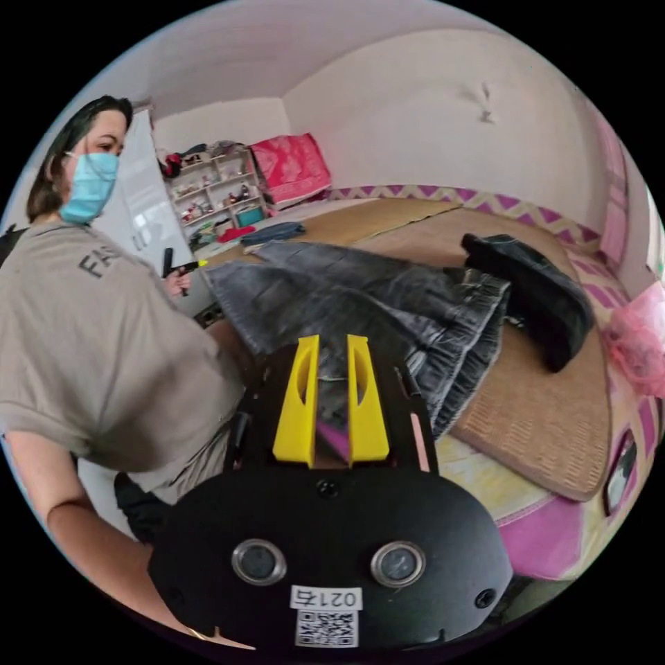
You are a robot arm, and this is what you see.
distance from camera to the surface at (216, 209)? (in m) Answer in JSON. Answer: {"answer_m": 1.92}
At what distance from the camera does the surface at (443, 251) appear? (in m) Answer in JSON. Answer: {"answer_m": 0.59}
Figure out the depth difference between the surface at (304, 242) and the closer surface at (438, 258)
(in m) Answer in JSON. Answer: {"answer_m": 0.29}
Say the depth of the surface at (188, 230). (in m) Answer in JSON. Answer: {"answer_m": 1.91}
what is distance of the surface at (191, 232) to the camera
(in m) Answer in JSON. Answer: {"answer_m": 1.96}
